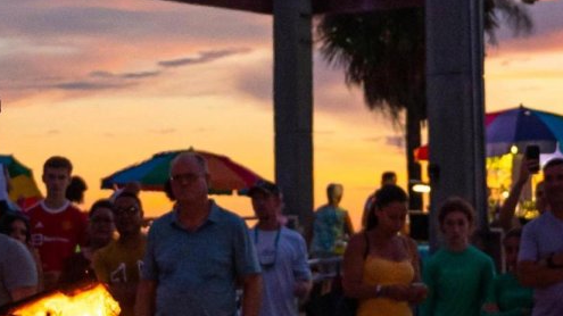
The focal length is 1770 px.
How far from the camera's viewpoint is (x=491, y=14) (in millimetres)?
46989

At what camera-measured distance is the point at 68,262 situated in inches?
436

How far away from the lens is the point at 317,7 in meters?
23.8

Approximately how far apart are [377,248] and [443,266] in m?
0.73

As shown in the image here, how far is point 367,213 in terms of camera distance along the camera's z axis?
9.97m

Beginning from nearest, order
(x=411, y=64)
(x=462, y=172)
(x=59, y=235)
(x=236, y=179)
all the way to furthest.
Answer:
(x=59, y=235) → (x=462, y=172) → (x=236, y=179) → (x=411, y=64)

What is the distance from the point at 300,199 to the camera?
77.7 ft

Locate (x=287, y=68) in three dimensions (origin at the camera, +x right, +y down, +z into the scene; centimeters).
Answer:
(7, -117, 2342)

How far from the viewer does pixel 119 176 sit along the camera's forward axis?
91.7 ft

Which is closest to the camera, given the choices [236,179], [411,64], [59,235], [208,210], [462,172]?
[208,210]

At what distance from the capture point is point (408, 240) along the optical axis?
10185 mm

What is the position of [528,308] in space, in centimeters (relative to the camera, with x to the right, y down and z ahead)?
(141, 87, 1029)

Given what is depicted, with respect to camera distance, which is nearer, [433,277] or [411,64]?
[433,277]

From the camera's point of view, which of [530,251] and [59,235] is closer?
[530,251]

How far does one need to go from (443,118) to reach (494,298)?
4699 mm

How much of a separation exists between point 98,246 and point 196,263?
2632mm

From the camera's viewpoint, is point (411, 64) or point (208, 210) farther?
point (411, 64)

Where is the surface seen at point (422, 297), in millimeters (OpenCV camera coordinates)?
(760, 754, 9640)

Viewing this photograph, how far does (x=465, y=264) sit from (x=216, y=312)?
2178 millimetres

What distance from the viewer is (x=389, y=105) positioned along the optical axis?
155 ft

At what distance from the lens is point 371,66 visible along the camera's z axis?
4668 centimetres

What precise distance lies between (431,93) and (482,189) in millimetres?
918

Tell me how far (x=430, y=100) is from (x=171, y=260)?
260 inches
